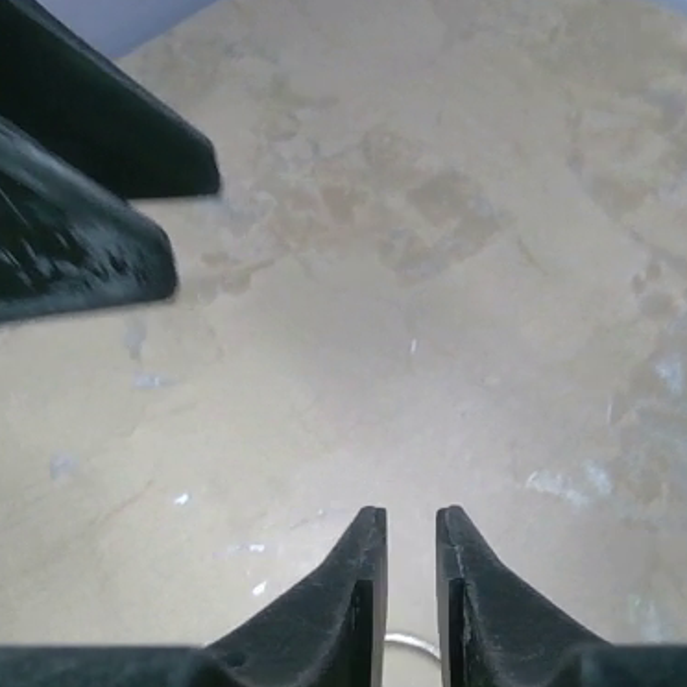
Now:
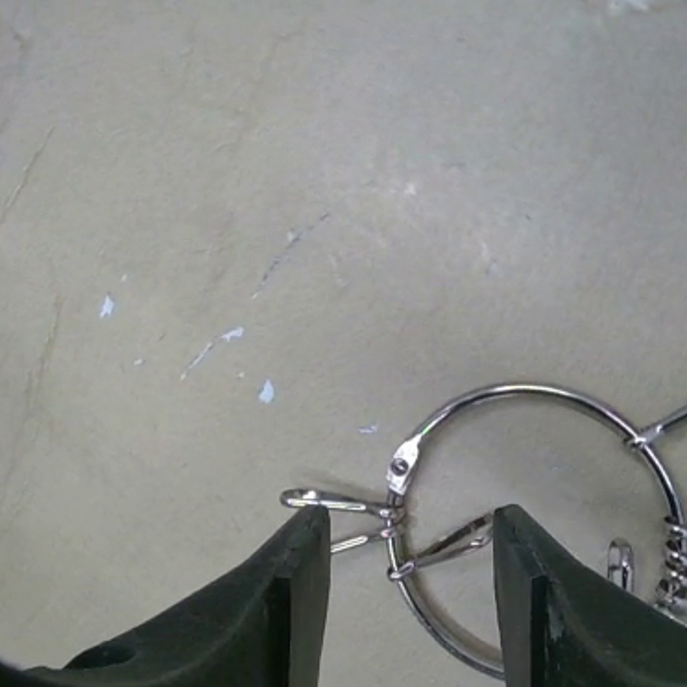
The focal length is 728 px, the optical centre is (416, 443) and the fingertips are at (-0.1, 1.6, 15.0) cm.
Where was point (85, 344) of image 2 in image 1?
[153, 511]
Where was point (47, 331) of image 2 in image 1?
[130, 494]
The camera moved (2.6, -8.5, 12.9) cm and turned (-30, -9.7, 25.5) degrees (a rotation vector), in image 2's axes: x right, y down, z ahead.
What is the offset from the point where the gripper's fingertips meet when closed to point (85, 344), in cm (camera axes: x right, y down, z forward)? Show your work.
Same point in image 1: (153, 511)
Lens distortion: small
Without the rotation = (153, 511) rotated by (30, 9.7, -25.5) degrees = (243, 214)
Shift in x = 243 - 85 = 158 px
Pixels from centre = 243 - 416 = -173 px
Depth = (focal length * move right - pixels from centre * move ahead) / shift = (728 * 2.6 - (-173) * 12.9) / 158 = (1892.8 - (-2231.7)) / 158 = 4124.5 / 158 = 26.1 cm
Right of the camera = (x - centre x) * depth / focal length = (85 - 416) * 26.1 / 728 = -11.9 cm
Down from the camera = (y - centre y) * depth / focal length = (344 - 443) * 26.1 / 728 = -3.5 cm
From the fingertips = (right, down, depth) - fingertips = (-11.9, -3.5, 26.1) - (-0.1, 1.6, 15.0) = (-11.8, -5.1, 11.1) cm
Between the fingers? no
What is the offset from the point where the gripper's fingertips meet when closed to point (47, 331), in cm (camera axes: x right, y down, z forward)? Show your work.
Same point in image 1: (130, 494)
Lens distortion: small
Without the rotation = (130, 494) rotated by (30, 9.7, -25.5) degrees = (214, 209)
Shift in x = 214 - 47 = 167 px
Pixels from centre = 214 - 416 = -202 px
Depth = (focal length * move right - pixels from centre * move ahead) / shift = (728 * 2.6 - (-202) * 12.9) / 167 = (1892.8 - (-2605.8)) / 167 = 4498.6 / 167 = 26.9 cm
Right of the camera ~ -13.8 cm
Down from the camera ~ -4.2 cm
From the fingertips = (right, down, depth) - fingertips = (-13.8, -4.2, 26.9) - (-0.1, 1.6, 15.0) = (-13.7, -5.8, 11.9) cm
Between the fingers? no
